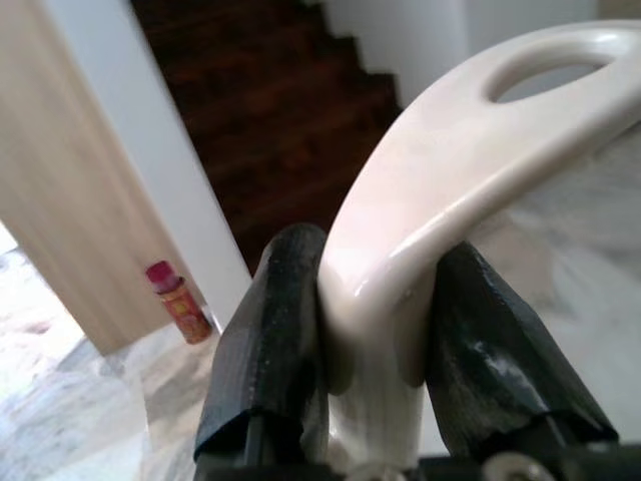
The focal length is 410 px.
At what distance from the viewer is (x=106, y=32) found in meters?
0.880

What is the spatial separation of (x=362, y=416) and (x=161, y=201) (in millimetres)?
1001

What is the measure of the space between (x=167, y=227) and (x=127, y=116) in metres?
0.275

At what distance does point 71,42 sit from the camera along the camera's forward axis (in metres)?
0.870

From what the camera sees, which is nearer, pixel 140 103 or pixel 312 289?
pixel 312 289

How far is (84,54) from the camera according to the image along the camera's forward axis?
0.878m

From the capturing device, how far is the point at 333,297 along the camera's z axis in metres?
0.067

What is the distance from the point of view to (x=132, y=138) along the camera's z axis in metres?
0.931

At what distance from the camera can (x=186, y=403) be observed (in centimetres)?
117.9

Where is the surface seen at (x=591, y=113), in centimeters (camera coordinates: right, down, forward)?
(5.7, -2.6, 8.5)

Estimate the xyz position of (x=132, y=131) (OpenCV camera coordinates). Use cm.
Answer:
(-43.1, -23.9, 92.8)

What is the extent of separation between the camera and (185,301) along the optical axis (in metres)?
1.345

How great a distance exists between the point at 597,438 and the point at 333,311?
62mm

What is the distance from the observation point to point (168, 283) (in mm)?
1316

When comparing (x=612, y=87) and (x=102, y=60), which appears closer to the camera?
(x=612, y=87)

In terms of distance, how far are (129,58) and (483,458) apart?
1.028 meters

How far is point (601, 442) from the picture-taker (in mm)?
81

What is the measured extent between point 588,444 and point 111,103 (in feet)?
3.388

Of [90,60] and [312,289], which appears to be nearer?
[312,289]

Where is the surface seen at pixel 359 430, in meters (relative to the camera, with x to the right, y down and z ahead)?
(0.008, 0.040, 0.083)

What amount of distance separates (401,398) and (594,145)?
0.068m
